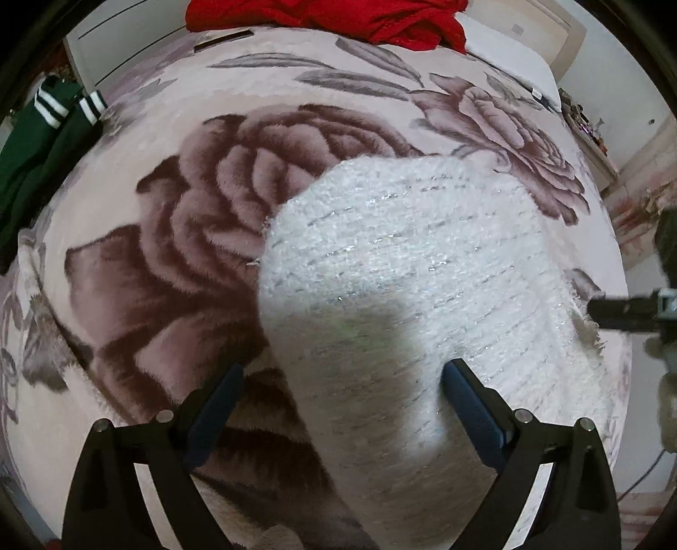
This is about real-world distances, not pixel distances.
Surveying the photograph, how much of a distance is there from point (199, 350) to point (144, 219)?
138mm

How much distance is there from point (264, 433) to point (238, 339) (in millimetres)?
69

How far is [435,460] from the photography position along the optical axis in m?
0.117

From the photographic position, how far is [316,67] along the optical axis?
322 mm

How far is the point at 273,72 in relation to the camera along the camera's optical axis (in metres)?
0.297

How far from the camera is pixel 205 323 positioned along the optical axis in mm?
168

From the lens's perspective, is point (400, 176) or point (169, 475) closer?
point (169, 475)

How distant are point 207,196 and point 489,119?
51.2cm

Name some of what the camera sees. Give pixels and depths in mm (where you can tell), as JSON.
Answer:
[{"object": "pink blanket", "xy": [148, 253], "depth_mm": 175}, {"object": "red garment", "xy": [330, 16]}, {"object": "white fuzzy knit garment", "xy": [402, 262], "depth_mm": 144}]

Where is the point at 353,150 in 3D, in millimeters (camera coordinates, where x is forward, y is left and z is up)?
(258, -13, 151)

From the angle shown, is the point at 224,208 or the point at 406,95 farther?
the point at 406,95

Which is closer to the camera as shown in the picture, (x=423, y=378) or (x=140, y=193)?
(x=423, y=378)

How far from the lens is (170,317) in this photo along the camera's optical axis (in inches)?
6.43

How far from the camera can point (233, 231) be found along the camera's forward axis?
7.73 inches

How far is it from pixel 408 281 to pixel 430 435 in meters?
0.090

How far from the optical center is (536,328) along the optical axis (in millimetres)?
152

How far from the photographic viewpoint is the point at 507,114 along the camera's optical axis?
1.333ft

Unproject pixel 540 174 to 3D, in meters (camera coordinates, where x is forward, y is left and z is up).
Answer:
(0.343, -0.373, 0.210)
